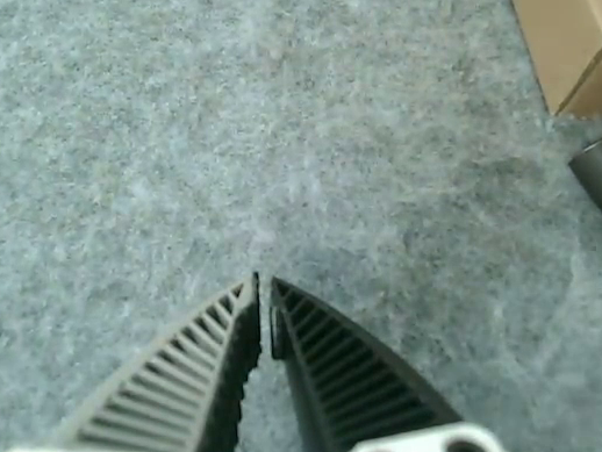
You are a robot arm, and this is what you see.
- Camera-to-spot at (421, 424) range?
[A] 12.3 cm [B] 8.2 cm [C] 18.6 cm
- [B]
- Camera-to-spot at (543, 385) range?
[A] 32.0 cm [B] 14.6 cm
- [B]
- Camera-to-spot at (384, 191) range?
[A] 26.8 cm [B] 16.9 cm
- [B]
